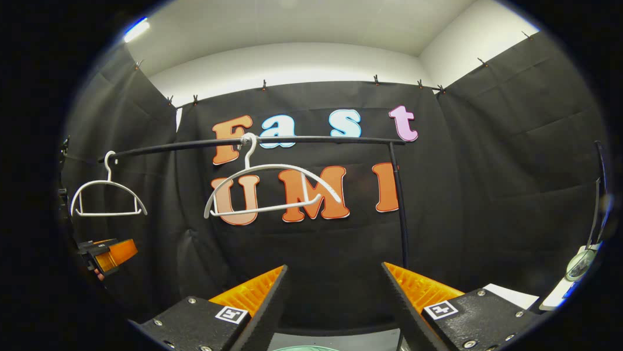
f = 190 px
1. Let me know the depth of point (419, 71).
182.9 centimeters
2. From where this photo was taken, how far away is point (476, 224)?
85.8 centimeters
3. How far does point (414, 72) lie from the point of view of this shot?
181.0 centimeters
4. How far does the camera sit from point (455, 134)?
104.2 centimeters
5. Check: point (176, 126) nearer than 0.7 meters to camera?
nope
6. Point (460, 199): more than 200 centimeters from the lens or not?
nope
